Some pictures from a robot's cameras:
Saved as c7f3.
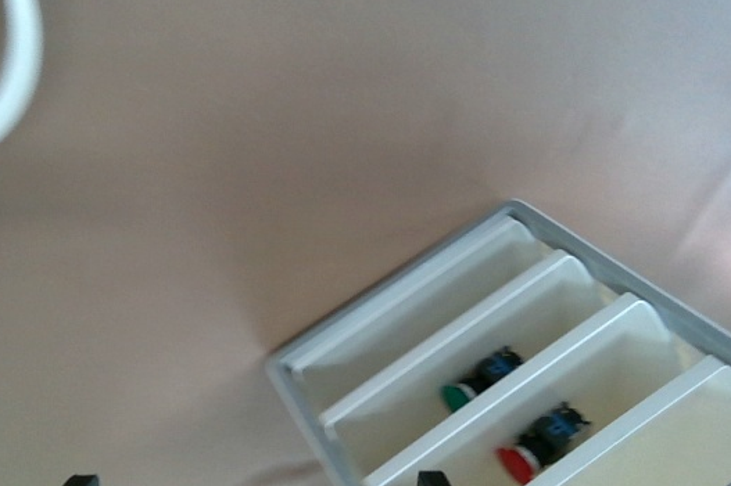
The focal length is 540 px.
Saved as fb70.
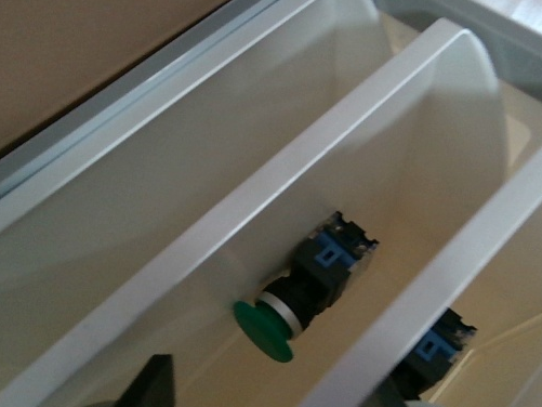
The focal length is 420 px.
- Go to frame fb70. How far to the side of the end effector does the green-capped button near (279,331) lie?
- right by 0.3cm
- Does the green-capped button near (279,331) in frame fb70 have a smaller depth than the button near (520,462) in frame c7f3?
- yes
